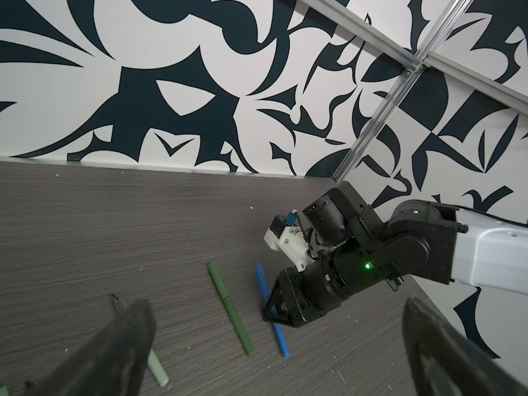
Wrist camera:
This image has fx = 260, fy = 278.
<question>What lateral correction lines the TCP up with the dark green pen @ (x=215, y=273) (inches)? Roughly is fine. Positive means right.</question>
<answer>-4</answer>
<question>How far is the dark green pen @ (x=215, y=273) beyond where the jaws currently end, along the gripper axis (inches)? Roughly is fine.</question>
<answer>9</answer>
<question>If you want to line up with the blue pen @ (x=263, y=284), is it a left or a right move?</question>
<answer>left</answer>
<question>How far ahead of the fingertips, in the direction they point, is the blue pen @ (x=263, y=284) (inches)? Roughly is fine.</question>
<answer>10</answer>
